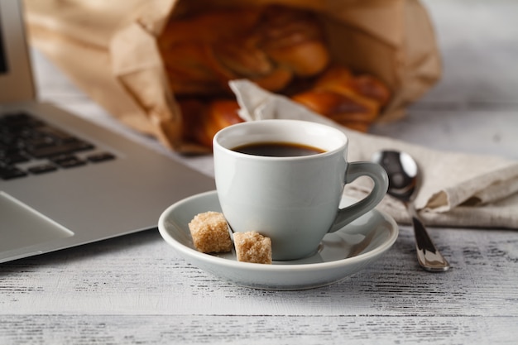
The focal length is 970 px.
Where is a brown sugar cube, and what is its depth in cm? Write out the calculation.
Location: (210, 232)
Opposite edges: (195, 215), (226, 251)
Apparent span = √((226 - 195)² + (251 - 215)²) = 48 px
True span ≈ 2.5 cm
Depth = focal length · true span / apparent span = 970 · 2.5 / 48 = 50.5 cm
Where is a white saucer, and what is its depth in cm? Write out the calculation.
Location: (290, 272)
Opposite edges: (163, 237), (383, 252)
Apparent span = √((383 - 163)² + (252 - 237)²) = 221 px
True span ≈ 11.6 cm
Depth = focal length · true span / apparent span = 970 · 11.6 / 221 = 50.9 cm
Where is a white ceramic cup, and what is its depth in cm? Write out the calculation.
Location: (290, 184)
Opposite edges: (215, 170), (379, 201)
Apparent span = √((379 - 215)² + (201 - 170)²) = 167 px
True span ≈ 8.7 cm
Depth = focal length · true span / apparent span = 970 · 8.7 / 167 = 50.5 cm
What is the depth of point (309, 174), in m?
0.492
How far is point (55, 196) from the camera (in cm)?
58.3
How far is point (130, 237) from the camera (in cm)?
56.2
